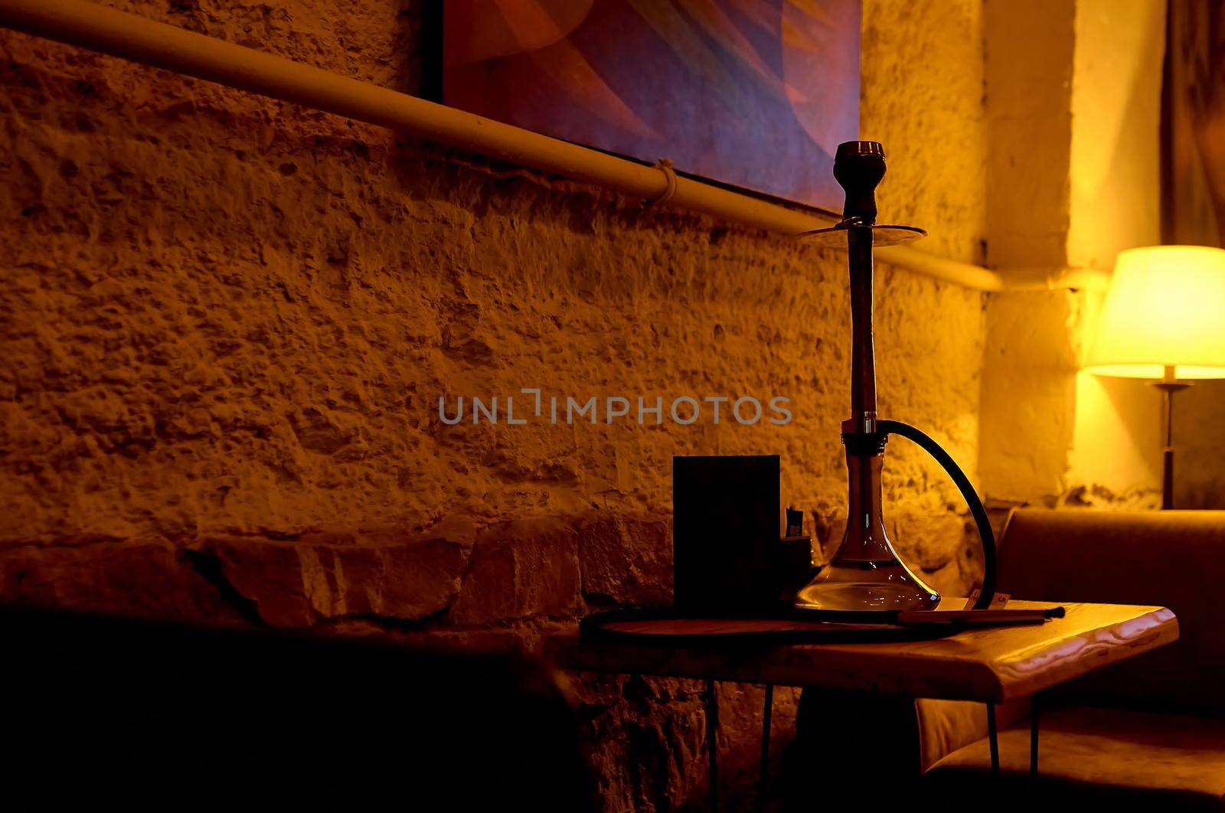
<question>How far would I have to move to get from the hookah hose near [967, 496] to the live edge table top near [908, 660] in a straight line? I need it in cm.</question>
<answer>32.6</answer>
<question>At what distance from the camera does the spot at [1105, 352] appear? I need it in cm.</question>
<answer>333.1</answer>
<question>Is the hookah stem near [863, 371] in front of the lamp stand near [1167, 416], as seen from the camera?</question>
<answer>yes</answer>
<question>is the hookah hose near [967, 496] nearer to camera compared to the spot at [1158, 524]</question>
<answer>yes</answer>
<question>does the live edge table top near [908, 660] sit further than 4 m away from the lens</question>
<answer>no</answer>
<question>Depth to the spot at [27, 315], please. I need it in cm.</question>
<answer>184.5</answer>
